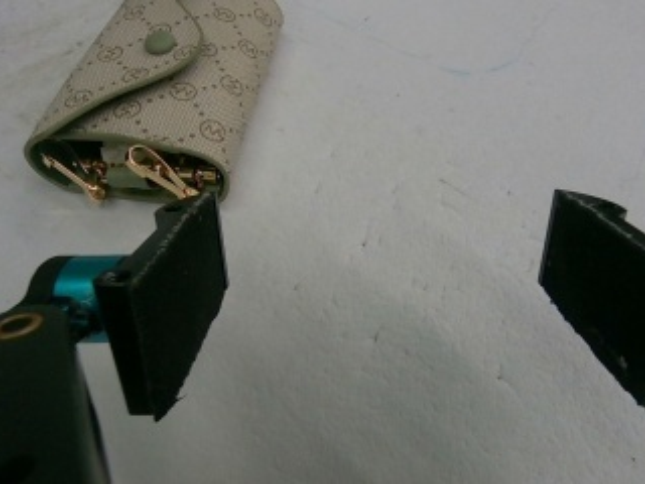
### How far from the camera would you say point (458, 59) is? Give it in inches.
8.3 inches.

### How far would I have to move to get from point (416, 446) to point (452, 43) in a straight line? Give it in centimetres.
19.1 centimetres.

